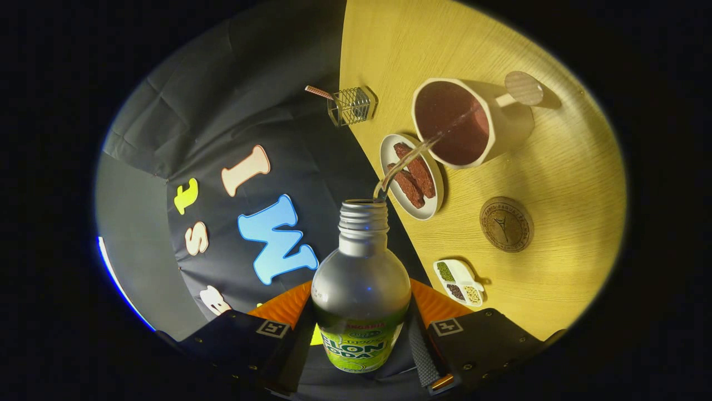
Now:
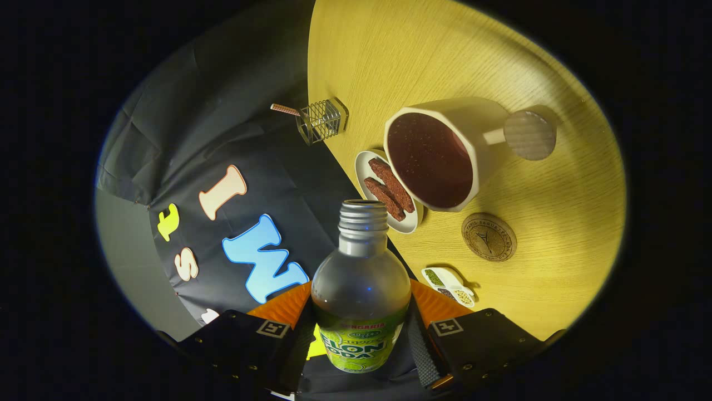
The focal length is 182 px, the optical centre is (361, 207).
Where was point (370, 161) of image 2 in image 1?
[396, 145]
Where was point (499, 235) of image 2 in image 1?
[517, 220]
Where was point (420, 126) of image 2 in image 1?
[444, 99]
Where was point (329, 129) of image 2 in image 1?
[357, 115]
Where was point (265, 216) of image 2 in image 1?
[284, 196]
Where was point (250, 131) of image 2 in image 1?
[279, 115]
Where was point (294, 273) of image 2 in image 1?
[305, 255]
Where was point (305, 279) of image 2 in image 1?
[314, 264]
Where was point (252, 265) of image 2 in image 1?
[264, 244]
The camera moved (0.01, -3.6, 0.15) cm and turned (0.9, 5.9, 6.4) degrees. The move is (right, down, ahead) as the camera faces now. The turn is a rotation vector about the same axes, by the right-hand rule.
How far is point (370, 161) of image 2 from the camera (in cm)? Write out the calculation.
Match in image 1: (396, 145)
Lens distortion: too large to triangulate
Depth by eye ≈ 32.3 cm
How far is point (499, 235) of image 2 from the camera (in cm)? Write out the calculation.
Match in image 1: (517, 220)
Lens distortion: too large to triangulate
Depth by eye ≈ 16.5 cm
